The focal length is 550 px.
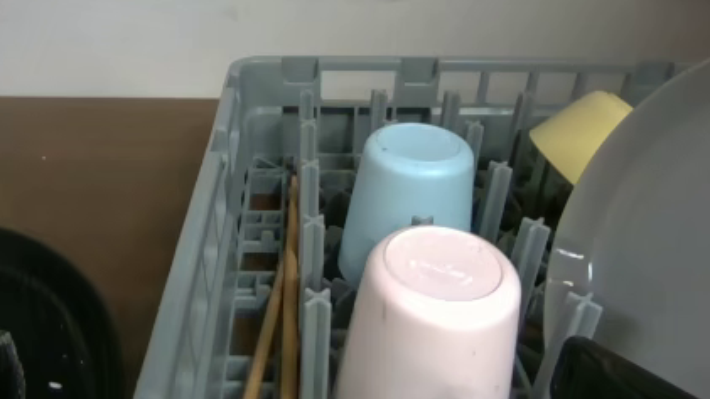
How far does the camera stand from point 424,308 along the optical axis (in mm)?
202

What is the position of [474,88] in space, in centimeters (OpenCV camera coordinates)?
(9.7, -9.2, 46.4)

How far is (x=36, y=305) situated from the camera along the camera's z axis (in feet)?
1.05

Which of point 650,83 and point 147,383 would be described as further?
point 650,83

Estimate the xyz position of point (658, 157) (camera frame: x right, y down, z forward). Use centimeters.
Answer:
(13.9, -2.0, 27.4)

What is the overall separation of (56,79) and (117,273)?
34.6 cm

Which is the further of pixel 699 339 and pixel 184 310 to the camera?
pixel 699 339

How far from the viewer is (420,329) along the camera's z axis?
0.20 metres

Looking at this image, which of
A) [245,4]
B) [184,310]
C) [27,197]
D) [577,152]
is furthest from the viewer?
[245,4]

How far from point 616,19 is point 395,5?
232mm

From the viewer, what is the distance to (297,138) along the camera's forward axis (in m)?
0.47

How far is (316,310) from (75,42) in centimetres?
50.1

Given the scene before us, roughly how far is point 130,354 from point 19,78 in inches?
17.34

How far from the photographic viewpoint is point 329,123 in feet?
1.54

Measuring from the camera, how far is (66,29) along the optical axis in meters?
0.55

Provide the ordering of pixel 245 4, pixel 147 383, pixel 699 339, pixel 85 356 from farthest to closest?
pixel 245 4 > pixel 85 356 > pixel 699 339 > pixel 147 383

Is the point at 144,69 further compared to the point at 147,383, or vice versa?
the point at 144,69

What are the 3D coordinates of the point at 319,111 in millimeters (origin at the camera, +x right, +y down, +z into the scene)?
(-31, -74, 459)

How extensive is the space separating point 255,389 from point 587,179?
19.4 centimetres

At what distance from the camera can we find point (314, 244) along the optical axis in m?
0.27

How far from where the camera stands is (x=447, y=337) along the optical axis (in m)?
0.20

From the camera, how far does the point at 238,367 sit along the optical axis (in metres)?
0.28

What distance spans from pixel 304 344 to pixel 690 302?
0.578 ft
